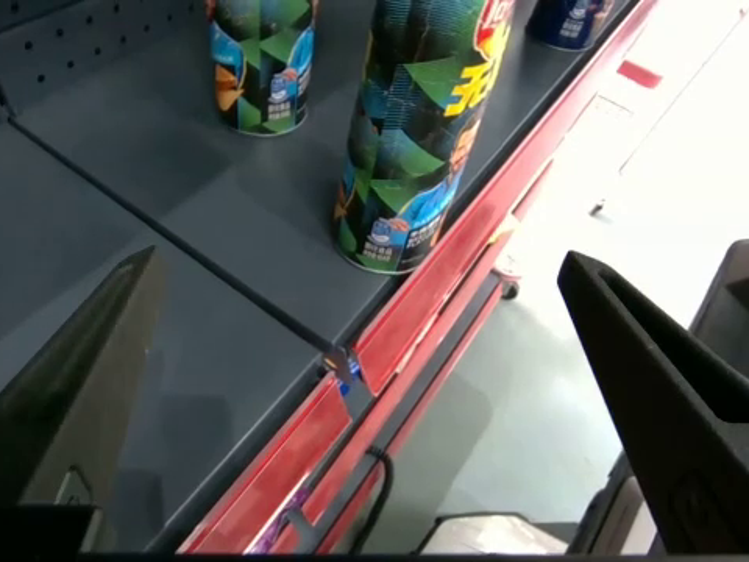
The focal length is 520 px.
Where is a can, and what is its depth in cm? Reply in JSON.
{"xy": [440, 38], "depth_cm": 20.3}
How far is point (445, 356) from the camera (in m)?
1.25
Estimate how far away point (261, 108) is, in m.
0.35
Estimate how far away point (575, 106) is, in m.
0.47
